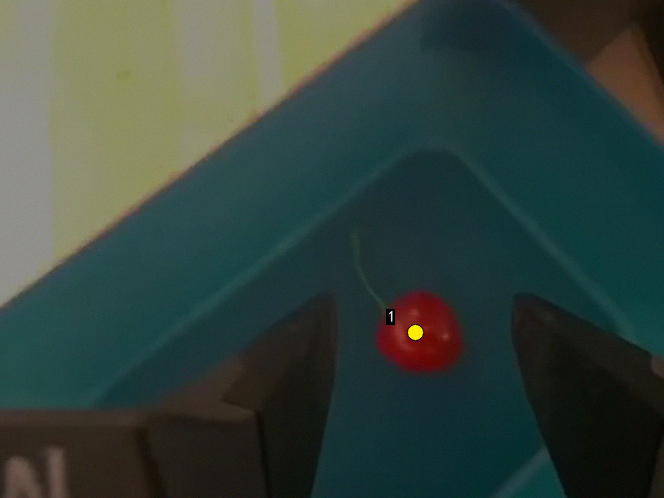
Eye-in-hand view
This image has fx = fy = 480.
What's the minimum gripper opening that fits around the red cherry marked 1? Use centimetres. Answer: about 2.9 cm
